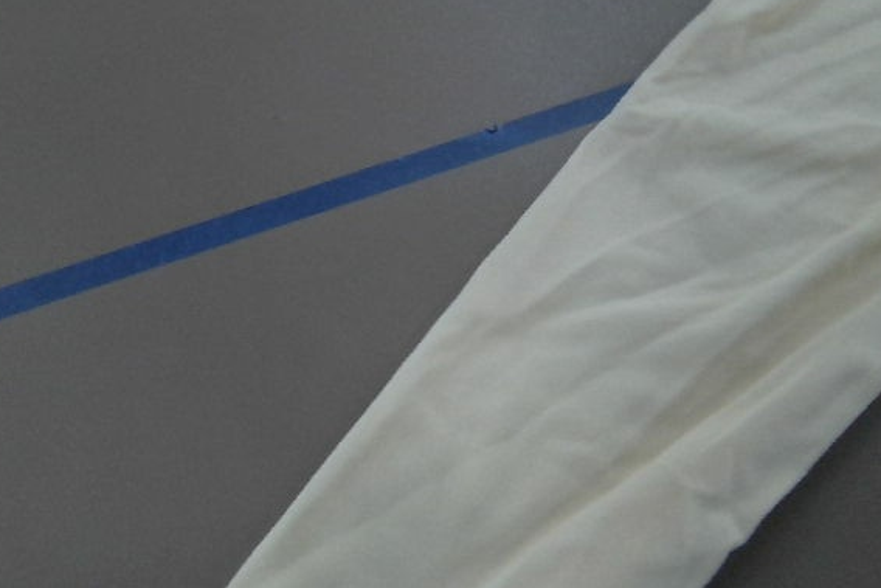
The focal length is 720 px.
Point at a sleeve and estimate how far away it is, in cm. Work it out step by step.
Location: (669, 338)
Edge pixels: (469, 281), (751, 531)
Span in pixels = √((751 - 469)² + (531 - 281)²) = 377 px
Real span ≈ 9.5 cm
Depth = focal length × real span / span in pixels = 720 × 9.5 / 377 = 18.1 cm
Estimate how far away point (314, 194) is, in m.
0.218
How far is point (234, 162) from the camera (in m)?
0.223
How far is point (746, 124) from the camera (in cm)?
22.2
